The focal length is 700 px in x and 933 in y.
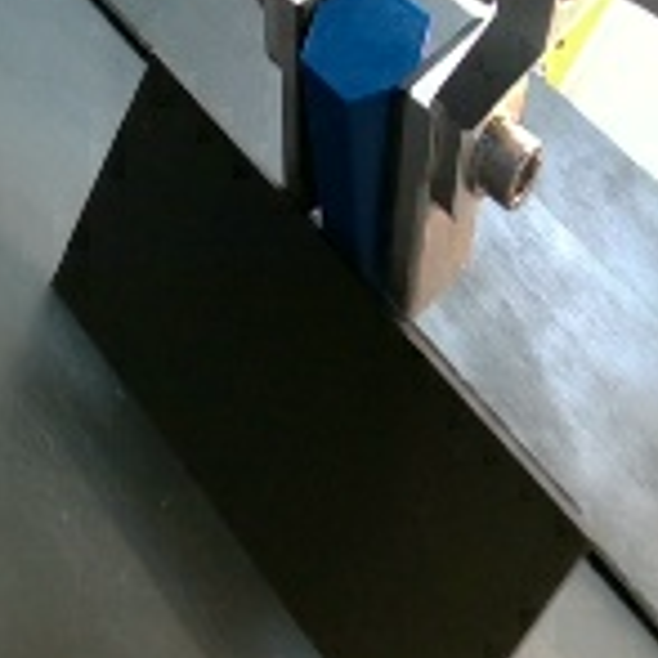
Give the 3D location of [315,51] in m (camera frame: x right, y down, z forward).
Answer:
(-0.002, -0.037, 0.126)

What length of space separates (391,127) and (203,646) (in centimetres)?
7.4

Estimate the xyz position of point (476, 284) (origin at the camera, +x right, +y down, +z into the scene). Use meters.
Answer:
(0.083, -0.019, 0.396)

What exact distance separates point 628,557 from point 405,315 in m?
0.249

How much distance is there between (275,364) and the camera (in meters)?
0.144

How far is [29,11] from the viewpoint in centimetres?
33.7

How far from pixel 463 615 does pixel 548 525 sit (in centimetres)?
2.0

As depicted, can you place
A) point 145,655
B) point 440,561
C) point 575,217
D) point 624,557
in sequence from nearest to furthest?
point 145,655, point 440,561, point 624,557, point 575,217

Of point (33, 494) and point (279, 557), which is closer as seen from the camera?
point (33, 494)

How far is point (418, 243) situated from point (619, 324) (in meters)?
0.305

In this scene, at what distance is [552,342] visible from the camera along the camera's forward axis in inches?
15.12

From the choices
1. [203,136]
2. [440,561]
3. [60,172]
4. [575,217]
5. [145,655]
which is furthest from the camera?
[575,217]

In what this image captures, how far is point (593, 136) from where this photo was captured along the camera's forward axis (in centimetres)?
45.9

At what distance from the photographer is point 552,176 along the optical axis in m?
0.438

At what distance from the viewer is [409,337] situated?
133mm

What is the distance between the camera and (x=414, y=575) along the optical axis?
132 mm

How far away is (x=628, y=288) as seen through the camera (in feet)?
1.333

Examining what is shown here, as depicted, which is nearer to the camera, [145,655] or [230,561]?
[145,655]

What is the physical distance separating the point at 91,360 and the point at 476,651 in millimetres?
94

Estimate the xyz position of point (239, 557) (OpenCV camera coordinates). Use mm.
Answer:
(-18, 35, 142)

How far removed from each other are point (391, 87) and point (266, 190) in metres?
0.036

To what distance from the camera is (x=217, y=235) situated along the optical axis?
0.493 feet

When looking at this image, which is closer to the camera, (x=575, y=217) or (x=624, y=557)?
(x=624, y=557)
